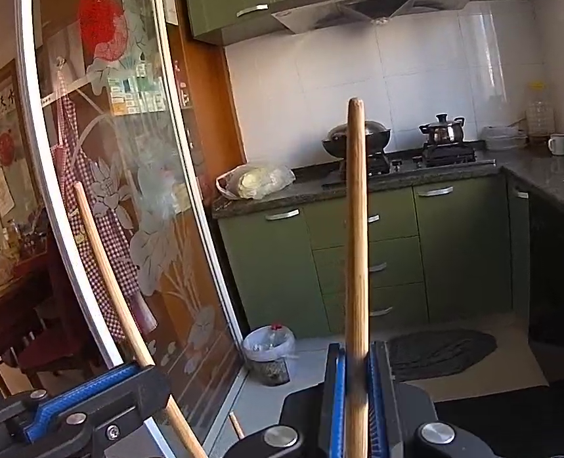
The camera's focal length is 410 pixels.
How far into the scene is the surface at <157, 351>, counting from the camera? Roughly 4.3 ft
Tell me the distance from the viewpoint to the surface at <486, 280>. Roughly 5.4 ft
Work out how far the surface at <137, 99> is from the camera's viewpoint. Roughly 4.6 ft
How far from the camera would you say the surface at <157, 178> is? Roughly 4.9 ft
Of the two, the surface at <28, 178> and the surface at <83, 348>, which is closest to the camera? The surface at <83, 348>
